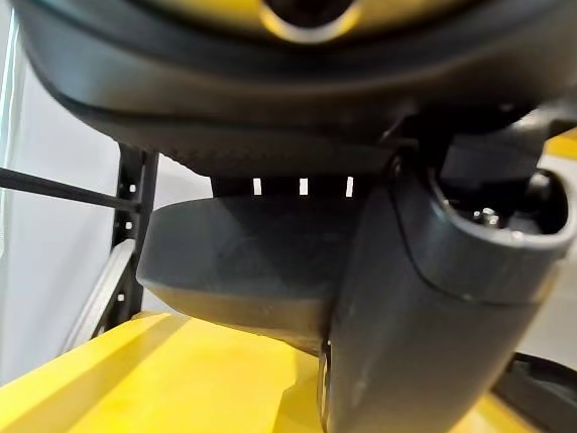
Question: For the surface at <269, 219> and the surface at <393, 197>, whose distance to the camera is larger?
Answer: The surface at <269, 219>

Question: how much deeper in the frame is the surface at <314, 194> than the surface at <456, 344>
Answer: 2.7cm

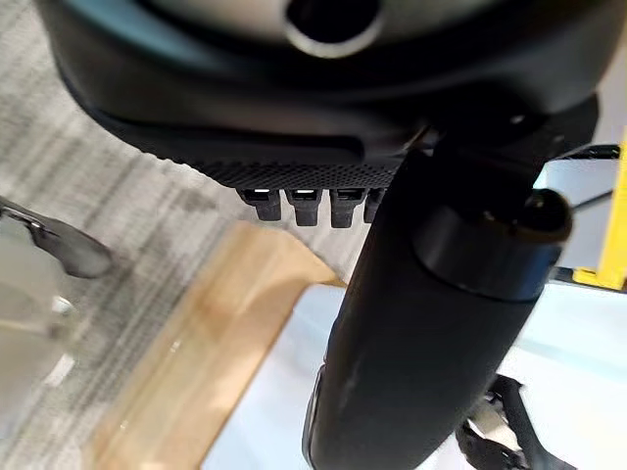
Question: For the surface at <489, 300> and the surface at <284, 257>, whose distance to the camera is larger?
Answer: The surface at <284, 257>

Question: how much deeper in the frame is the surface at <263, 276> than the surface at <466, 372>
Answer: 41.2cm

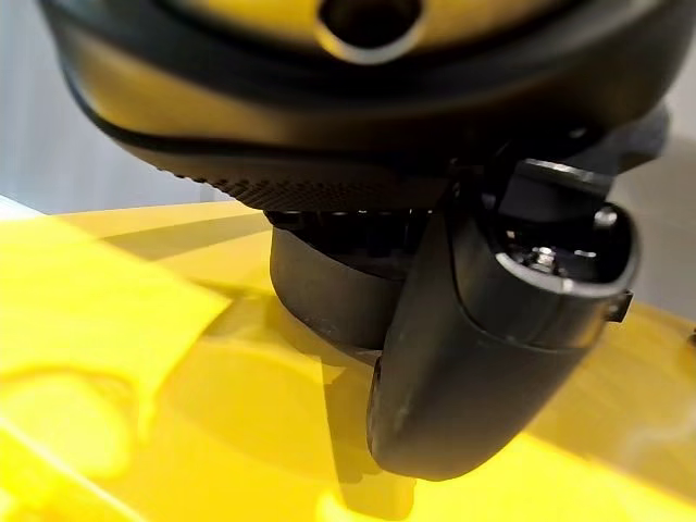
Question: For the surface at <424, 400> and the surface at <89, 406>, whose distance to the camera is larger?
Answer: The surface at <89, 406>

Question: how much deeper in the frame is the surface at <54, 474> than the surface at <643, 156>
Answer: 2.5cm

